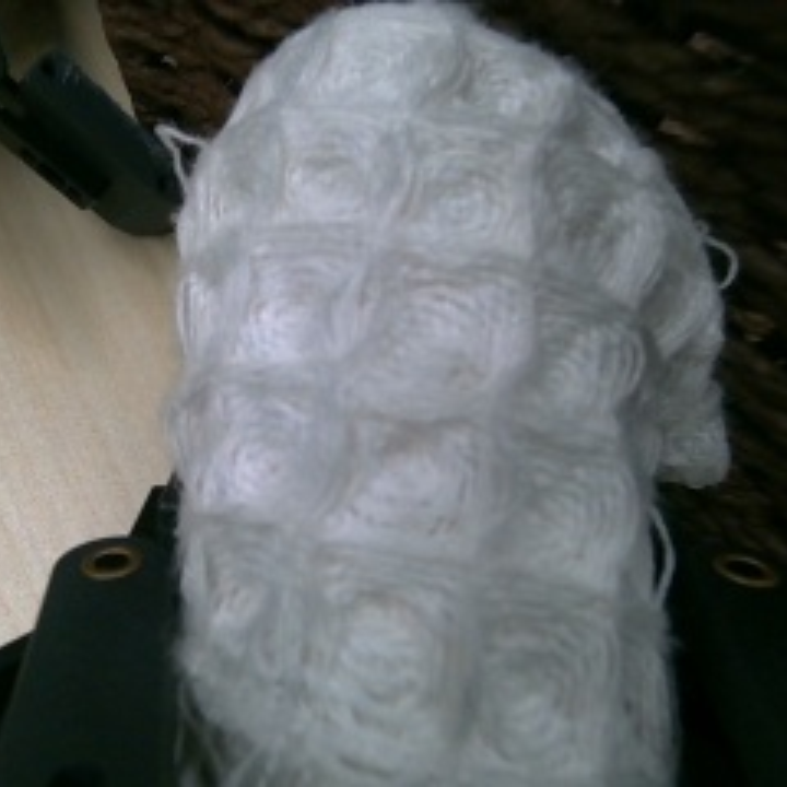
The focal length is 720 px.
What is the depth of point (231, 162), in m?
0.07
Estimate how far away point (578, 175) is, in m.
0.07
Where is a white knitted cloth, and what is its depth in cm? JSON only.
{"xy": [447, 395], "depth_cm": 6.4}
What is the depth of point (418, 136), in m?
0.07
